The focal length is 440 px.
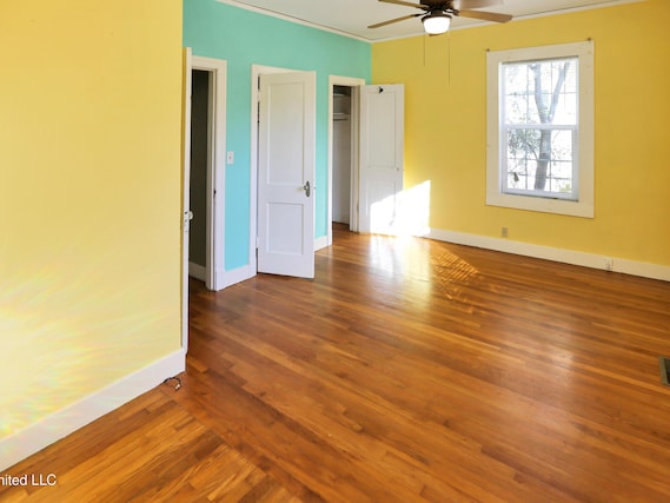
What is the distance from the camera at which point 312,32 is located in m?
5.26

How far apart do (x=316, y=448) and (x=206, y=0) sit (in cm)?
380

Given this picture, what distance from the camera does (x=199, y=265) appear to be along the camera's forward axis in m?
4.54

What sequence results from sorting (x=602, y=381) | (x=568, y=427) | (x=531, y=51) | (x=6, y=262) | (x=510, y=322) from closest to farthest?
(x=6, y=262) < (x=568, y=427) < (x=602, y=381) < (x=510, y=322) < (x=531, y=51)

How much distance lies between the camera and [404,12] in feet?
15.9

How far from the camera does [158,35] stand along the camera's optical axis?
2.37 m

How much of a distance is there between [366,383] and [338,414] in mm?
354

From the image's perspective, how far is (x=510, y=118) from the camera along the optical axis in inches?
217

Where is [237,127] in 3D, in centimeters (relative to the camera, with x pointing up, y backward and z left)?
(121, -432, 96)

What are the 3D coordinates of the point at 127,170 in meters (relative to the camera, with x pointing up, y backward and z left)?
(0.43, -2.29, 1.09)

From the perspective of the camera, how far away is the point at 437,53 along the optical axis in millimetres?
5939

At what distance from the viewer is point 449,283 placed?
14.7 ft

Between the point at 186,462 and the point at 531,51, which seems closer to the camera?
the point at 186,462

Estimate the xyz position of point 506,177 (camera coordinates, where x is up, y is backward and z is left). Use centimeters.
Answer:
(95, -565, -219)

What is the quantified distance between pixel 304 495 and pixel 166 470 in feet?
2.02

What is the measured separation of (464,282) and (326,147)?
2.51 meters

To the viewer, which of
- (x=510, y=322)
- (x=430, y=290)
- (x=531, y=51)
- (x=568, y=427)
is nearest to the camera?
(x=568, y=427)

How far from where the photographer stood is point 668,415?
7.59ft

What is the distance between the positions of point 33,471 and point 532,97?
5.75 meters

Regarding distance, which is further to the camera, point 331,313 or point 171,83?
point 331,313

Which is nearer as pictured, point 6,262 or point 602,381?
point 6,262

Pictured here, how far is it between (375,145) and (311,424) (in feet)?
16.5

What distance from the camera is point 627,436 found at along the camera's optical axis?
2.14m
